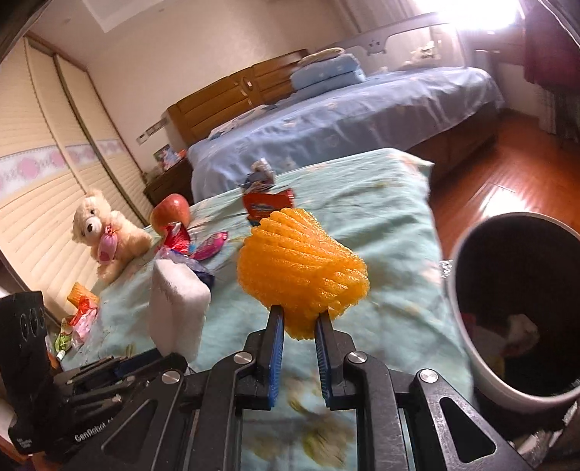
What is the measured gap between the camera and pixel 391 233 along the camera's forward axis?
0.205 meters

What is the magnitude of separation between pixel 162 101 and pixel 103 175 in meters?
1.180

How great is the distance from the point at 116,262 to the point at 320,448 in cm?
58.3

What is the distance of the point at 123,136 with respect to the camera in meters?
1.926

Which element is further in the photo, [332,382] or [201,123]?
[201,123]

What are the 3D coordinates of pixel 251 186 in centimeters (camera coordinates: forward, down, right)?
(40.6, -8.5, -6.8)

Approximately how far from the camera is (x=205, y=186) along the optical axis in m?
0.607

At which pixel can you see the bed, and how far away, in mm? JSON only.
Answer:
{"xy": [387, 226], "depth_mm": 211}

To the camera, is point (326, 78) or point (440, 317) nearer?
point (440, 317)

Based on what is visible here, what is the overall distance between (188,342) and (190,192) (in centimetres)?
223.2

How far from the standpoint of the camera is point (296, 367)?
0.145m

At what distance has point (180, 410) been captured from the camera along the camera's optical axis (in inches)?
2.10

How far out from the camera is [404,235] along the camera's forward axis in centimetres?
19.5

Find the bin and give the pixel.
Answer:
(461,313)

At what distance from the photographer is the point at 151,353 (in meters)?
0.157

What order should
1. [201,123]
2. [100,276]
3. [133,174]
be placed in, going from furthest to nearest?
[201,123], [133,174], [100,276]

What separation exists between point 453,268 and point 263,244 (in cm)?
15.6

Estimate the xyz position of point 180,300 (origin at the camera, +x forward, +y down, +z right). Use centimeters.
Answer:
(13.2, 3.9, -6.8)

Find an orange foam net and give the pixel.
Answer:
(302, 268)

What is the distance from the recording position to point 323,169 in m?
0.383
